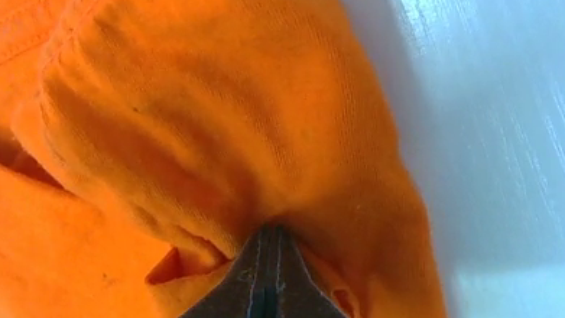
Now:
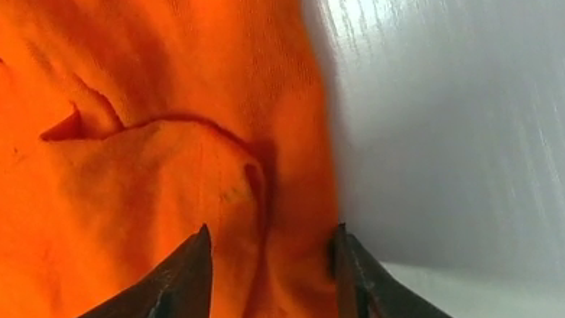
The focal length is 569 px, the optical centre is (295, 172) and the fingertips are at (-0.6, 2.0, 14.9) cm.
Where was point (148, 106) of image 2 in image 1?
[249, 236]
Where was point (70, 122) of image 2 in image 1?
[169, 259]
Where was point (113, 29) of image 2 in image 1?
[215, 180]
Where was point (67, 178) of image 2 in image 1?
[174, 312]
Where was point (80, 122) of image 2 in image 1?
[179, 258]
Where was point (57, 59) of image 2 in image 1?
[163, 217]
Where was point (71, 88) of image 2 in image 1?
[175, 238]
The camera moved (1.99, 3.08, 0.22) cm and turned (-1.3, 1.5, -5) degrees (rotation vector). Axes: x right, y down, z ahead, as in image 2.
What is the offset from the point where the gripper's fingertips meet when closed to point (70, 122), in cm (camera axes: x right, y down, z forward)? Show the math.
Same point in image 1: (169, 259)
Lens distortion: small
Without the rotation = (169, 259) rotated by (1.3, -1.5, 5) degrees = (147, 234)
Shift in y = 234 - 122 = 112 px
Pixels from centre = 234 - 172 = 62 px
Depth = (focal length · move down - pixels from centre · move ahead) / shift = (569 · 3.08 - 62 · 0.22) / 112 = (1752.52 - 13.64) / 112 = 1738.88 / 112 = 15.5 cm
Right of the camera = (x - centre x) · depth / focal length = (70 - 295) · 15.5 / 569 = -6.1 cm
Down from the camera = (y - centre y) · depth / focal length = (122 - 172) · 15.5 / 569 = -1.4 cm
From the fingertips = (right, down, depth) - fingertips = (-6.1, -1.4, 15.5) - (-0.6, 2.0, 14.9) = (-5.5, -3.4, 0.6) cm
Between the fingers? no
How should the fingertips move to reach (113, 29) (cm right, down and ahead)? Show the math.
Same point in image 1: (215, 180)
Lens distortion: small
Without the rotation = (215, 180) rotated by (1.3, -1.5, 5) degrees = (200, 159)
Shift in y = 159 - 29 = 130 px
Pixels from centre = 159 - 172 = -13 px
Depth = (focal length · move down - pixels from centre · move ahead) / shift = (569 · 3.08 - (-13) · 0.22) / 130 = (1752.52 - (-2.86)) / 130 = 1755.38 / 130 = 13.5 cm
Right of the camera = (x - centre x) · depth / focal length = (113 - 295) · 13.5 / 569 = -4.3 cm
Down from the camera = (y - centre y) · depth / focal length = (29 - 172) · 13.5 / 569 = -3.4 cm
From the fingertips = (right, down, depth) - fingertips = (-4.3, -3.4, 13.5) - (-0.6, 2.0, 14.9) = (-3.7, -5.4, -1.4) cm
Between the fingers? no
